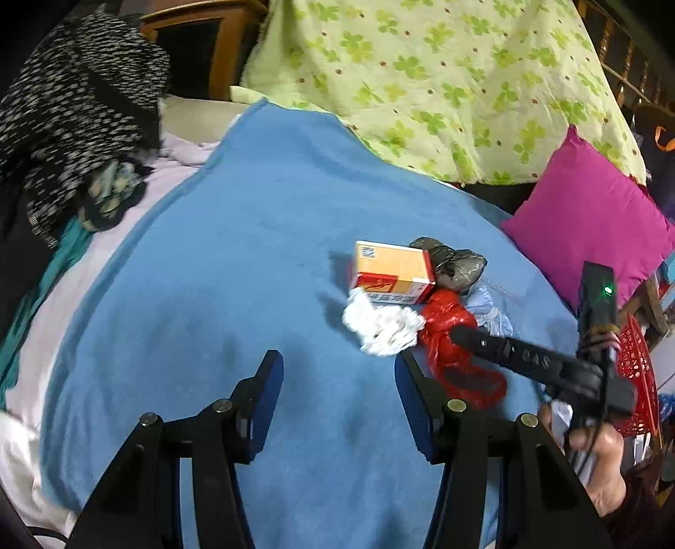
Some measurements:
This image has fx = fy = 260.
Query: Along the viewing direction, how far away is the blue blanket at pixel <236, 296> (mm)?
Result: 237 millimetres
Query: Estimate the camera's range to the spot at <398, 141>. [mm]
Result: 713 millimetres
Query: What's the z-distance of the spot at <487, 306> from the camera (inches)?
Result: 10.4 inches
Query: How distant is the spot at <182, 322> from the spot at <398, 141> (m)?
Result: 0.791 metres
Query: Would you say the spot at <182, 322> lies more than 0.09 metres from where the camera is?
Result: Yes
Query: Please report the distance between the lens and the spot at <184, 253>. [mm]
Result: 253 millimetres
